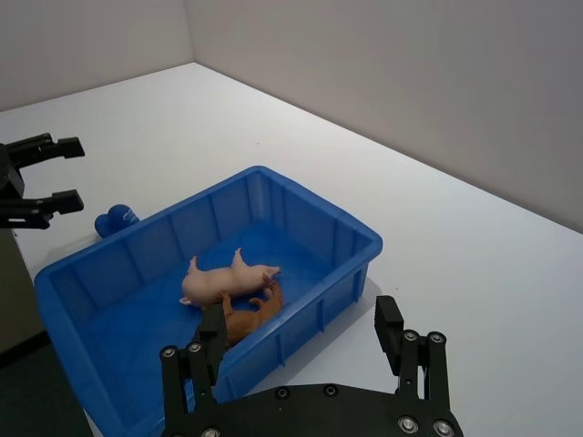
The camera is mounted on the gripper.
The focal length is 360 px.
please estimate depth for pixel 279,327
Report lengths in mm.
251 millimetres.
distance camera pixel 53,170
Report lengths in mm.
546 millimetres.
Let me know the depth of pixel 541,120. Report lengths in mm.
393 millimetres.
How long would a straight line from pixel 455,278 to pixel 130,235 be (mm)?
321 millimetres.
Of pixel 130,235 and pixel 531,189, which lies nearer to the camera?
Pixel 130,235.
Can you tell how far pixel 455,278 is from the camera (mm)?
367 millimetres.
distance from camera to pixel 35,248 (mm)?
421 millimetres.
